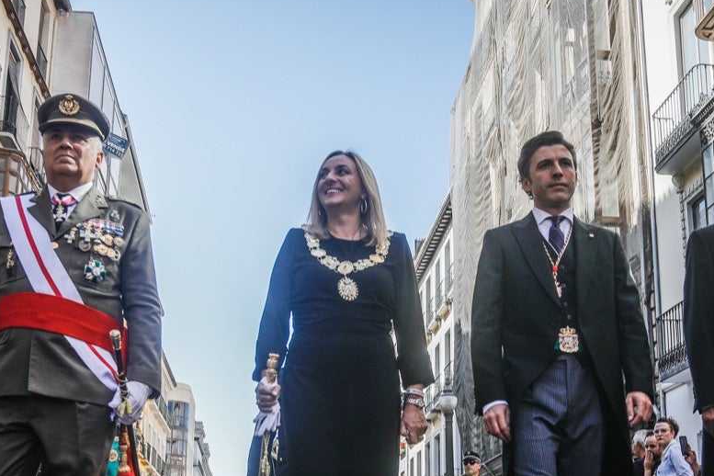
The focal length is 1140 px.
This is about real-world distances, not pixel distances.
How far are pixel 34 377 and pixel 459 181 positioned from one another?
3609cm

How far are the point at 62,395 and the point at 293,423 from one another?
2.85 ft

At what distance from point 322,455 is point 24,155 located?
83.8 ft

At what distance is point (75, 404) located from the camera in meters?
3.58

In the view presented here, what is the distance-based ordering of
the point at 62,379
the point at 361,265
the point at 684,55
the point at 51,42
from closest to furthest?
the point at 62,379 → the point at 361,265 → the point at 684,55 → the point at 51,42

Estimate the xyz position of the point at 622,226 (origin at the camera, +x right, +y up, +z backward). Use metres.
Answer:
(5.47, 0.22, -23.69)

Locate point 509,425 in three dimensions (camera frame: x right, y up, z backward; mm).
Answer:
(560, -688, -4151)

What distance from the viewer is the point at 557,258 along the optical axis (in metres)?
4.43

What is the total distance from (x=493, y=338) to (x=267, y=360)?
2.82ft

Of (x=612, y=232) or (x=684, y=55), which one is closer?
(x=612, y=232)

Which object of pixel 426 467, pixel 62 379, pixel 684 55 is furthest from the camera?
pixel 426 467

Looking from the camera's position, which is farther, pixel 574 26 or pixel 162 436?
pixel 162 436

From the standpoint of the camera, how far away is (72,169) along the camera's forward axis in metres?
4.04

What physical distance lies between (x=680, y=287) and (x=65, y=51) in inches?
835

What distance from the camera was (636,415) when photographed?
13.3 feet

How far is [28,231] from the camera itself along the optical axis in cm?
382

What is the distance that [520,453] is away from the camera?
4116 millimetres

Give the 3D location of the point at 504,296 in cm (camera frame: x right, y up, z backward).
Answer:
(57, -23, -441)

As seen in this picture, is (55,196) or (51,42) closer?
(55,196)

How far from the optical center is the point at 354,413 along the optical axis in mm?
3995

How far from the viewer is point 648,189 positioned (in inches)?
887

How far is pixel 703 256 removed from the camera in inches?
185

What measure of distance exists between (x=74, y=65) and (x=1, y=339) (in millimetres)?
32916
